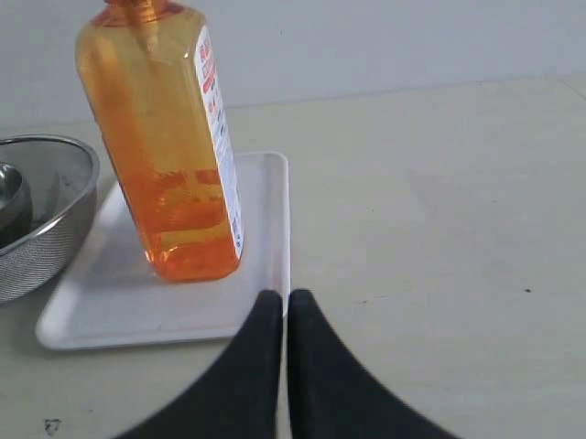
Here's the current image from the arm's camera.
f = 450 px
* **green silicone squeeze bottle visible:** False.
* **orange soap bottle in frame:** True.
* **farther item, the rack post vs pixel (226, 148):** Can't see any rack post.
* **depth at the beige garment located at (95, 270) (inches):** No beige garment in view.
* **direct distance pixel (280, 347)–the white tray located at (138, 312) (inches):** 11.6
